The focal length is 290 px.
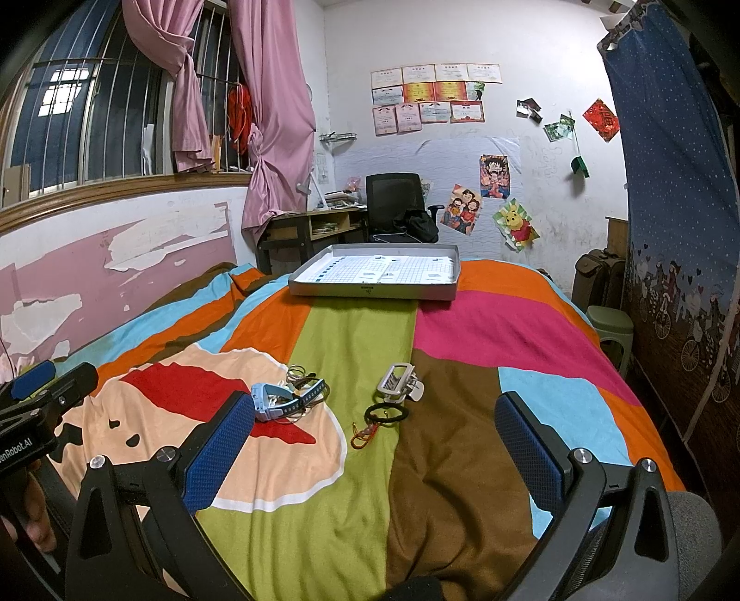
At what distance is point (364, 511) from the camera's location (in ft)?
0.729

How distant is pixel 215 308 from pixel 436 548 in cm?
103.9

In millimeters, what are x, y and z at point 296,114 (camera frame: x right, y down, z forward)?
(-533, -1387, 1585)

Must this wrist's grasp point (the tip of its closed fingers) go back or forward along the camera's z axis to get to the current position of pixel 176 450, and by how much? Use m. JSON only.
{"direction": "back", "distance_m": 0.066}

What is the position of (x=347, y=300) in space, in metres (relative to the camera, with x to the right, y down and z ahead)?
(-0.050, -0.026, 0.568)

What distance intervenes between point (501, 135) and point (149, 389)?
8.485 feet

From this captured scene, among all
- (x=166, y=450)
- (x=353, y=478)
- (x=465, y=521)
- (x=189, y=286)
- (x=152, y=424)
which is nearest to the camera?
(x=166, y=450)

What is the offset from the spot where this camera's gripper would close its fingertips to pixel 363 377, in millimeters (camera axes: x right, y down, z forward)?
(-14, 61, 293)

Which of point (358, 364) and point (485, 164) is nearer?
point (358, 364)

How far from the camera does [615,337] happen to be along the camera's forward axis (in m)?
0.826

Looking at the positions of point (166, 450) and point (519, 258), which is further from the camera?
point (519, 258)

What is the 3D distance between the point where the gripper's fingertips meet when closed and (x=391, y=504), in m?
0.175

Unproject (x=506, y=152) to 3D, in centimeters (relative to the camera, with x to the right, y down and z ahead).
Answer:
(108.8, -131.0, 186.1)

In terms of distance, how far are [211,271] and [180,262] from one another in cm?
17.8

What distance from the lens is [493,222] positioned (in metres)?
2.114

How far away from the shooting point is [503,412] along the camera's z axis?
96 mm

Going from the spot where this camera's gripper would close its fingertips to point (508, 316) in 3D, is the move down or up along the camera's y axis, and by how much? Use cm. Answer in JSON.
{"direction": "up", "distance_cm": 3.1}

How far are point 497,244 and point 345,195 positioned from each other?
1.300 metres

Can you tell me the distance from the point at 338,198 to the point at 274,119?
81.2cm

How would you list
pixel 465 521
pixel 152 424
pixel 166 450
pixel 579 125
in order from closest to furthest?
pixel 166 450, pixel 465 521, pixel 152 424, pixel 579 125

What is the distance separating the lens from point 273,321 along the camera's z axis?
0.567 meters

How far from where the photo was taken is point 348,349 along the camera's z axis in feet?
1.565

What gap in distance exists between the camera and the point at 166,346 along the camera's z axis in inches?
26.92

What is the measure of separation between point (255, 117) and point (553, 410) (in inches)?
77.47

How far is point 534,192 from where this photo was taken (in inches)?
74.69

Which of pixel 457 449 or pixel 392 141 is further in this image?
pixel 392 141

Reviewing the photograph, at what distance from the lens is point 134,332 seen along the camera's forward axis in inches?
28.88
